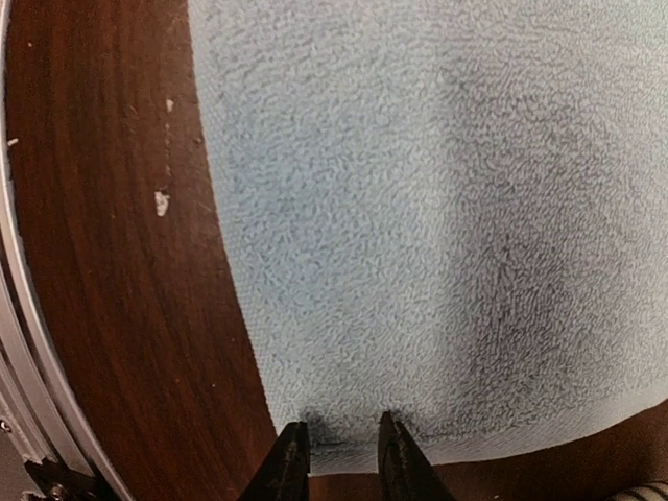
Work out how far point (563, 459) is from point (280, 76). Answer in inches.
Approximately 6.3 in
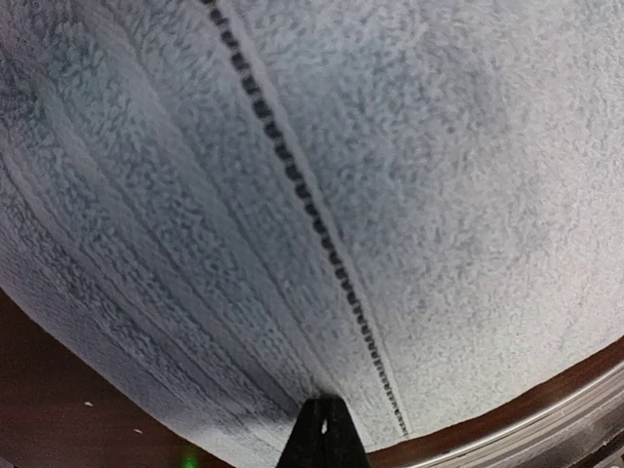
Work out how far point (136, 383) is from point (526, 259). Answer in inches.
Approximately 4.4 in
